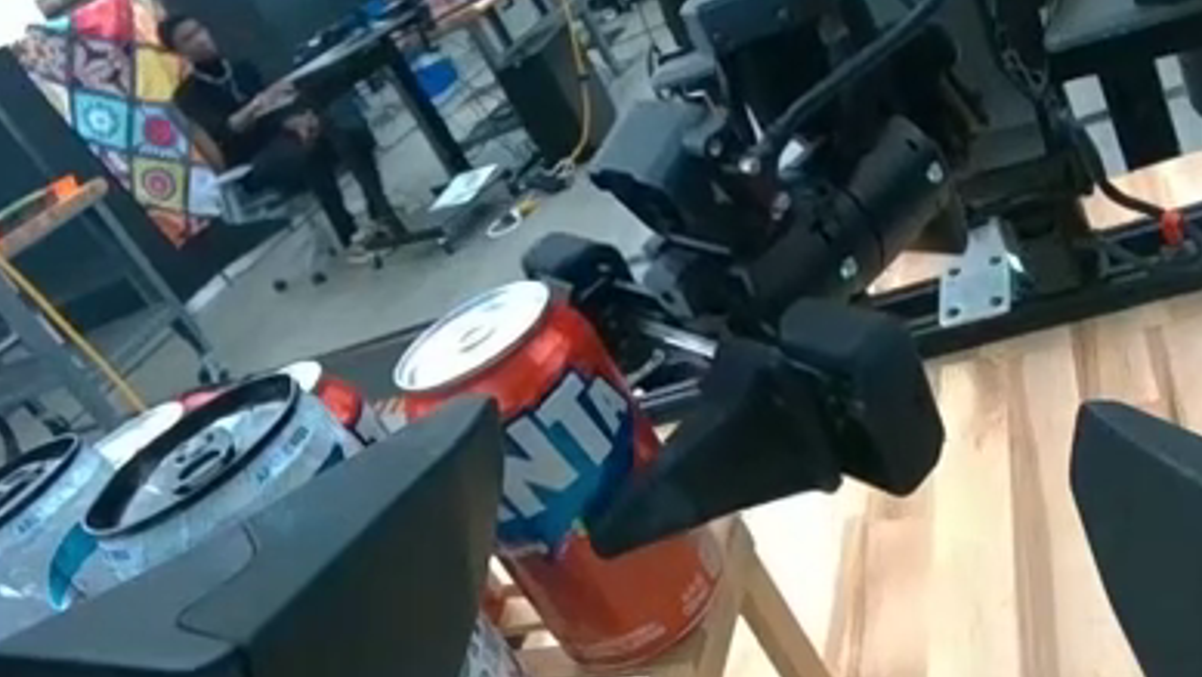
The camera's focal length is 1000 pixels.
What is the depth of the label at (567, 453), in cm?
29.9
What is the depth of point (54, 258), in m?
4.115
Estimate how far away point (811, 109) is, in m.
0.334
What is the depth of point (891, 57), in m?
0.381
